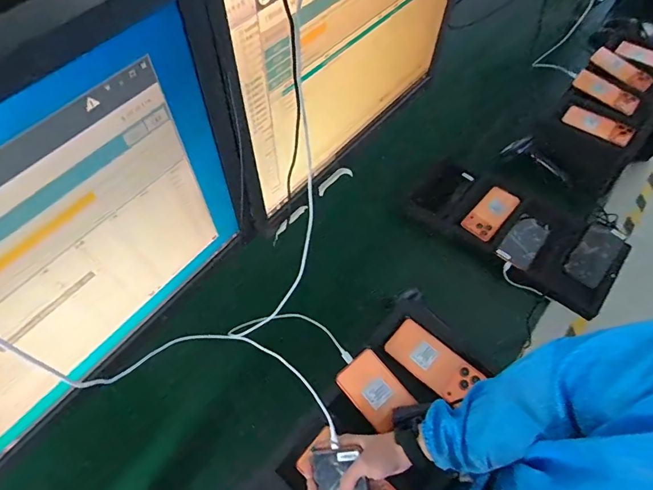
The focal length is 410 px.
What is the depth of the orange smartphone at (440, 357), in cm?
69.3
